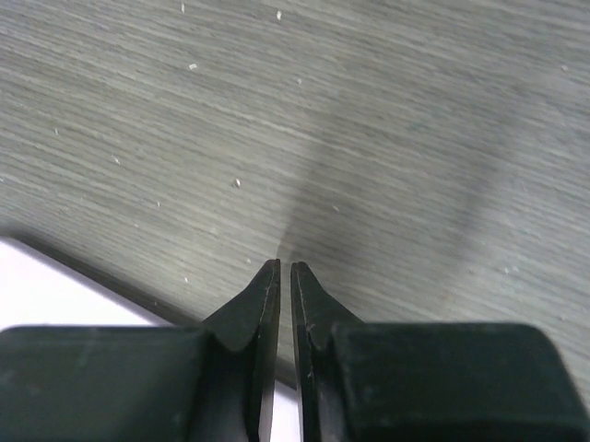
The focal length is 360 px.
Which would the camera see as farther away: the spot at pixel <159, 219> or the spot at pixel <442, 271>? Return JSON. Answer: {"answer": "spot at pixel <159, 219>"}
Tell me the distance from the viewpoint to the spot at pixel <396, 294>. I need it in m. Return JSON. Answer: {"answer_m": 0.151}
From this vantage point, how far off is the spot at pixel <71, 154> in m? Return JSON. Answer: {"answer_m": 0.175}
